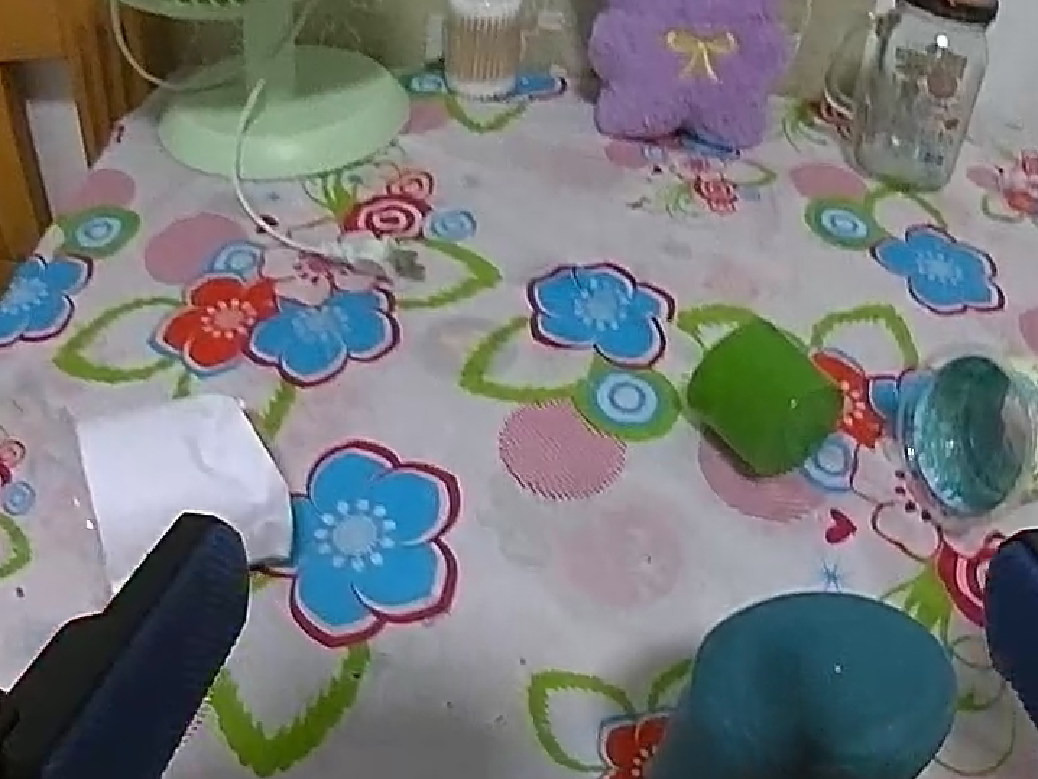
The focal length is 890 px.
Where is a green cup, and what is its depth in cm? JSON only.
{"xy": [762, 409], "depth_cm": 34.7}
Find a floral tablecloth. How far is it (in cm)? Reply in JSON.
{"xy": [459, 778], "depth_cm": 24.7}
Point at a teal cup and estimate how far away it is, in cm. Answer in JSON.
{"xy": [791, 734], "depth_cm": 16.7}
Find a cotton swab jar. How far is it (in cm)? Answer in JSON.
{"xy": [490, 41], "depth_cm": 61.3}
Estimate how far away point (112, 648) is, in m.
0.07
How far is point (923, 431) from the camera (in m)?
0.38
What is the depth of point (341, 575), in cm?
30.5
